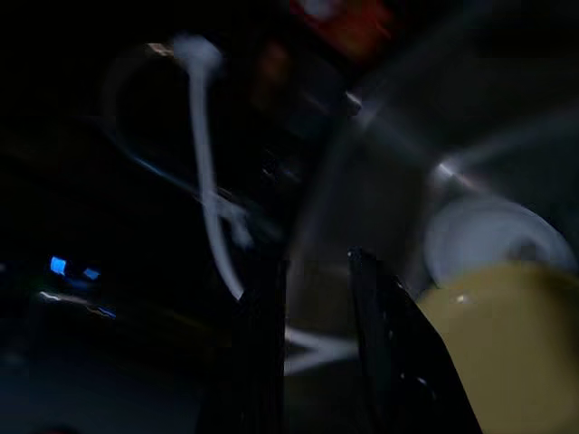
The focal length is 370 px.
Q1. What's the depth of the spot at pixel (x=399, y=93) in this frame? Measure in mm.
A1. 566 mm

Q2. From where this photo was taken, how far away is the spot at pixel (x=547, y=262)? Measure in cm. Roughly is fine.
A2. 40 cm

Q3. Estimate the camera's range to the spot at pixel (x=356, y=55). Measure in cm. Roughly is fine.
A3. 61 cm

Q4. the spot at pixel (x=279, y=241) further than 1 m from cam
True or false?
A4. false

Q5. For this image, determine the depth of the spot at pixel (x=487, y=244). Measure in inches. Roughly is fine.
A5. 18 in

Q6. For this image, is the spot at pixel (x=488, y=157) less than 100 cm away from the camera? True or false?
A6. true

